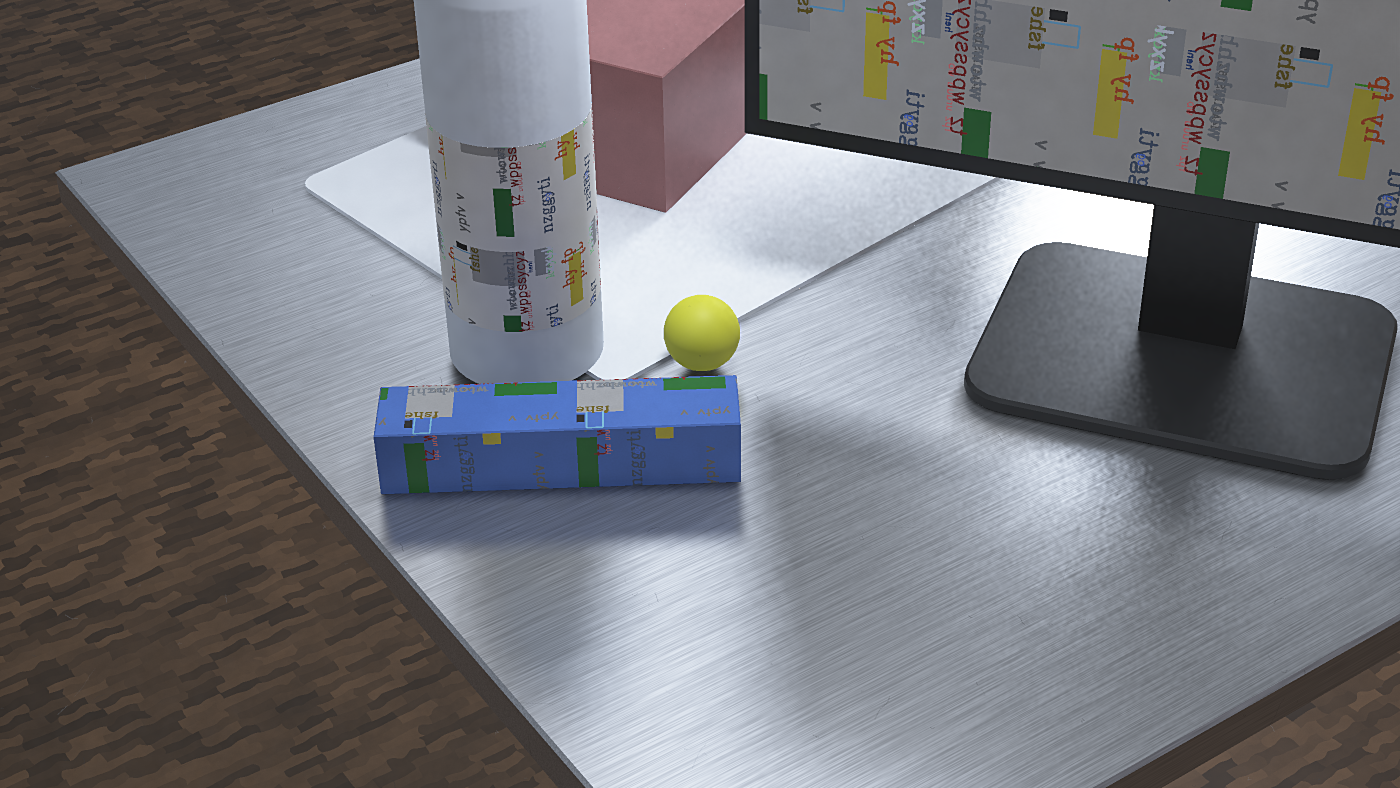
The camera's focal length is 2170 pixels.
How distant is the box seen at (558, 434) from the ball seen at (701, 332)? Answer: 4.6in
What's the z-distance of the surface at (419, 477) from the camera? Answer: 44.5in
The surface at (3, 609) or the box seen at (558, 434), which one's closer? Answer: The box seen at (558, 434)
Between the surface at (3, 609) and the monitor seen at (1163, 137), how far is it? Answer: 57.6in
